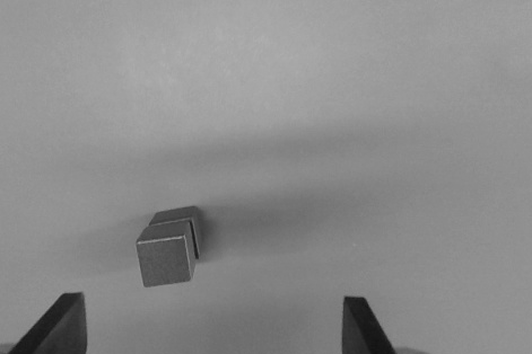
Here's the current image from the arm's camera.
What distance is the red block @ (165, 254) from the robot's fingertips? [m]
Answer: 0.272
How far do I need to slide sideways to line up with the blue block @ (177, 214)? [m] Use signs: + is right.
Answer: -0.065
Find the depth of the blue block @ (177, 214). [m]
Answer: 0.492
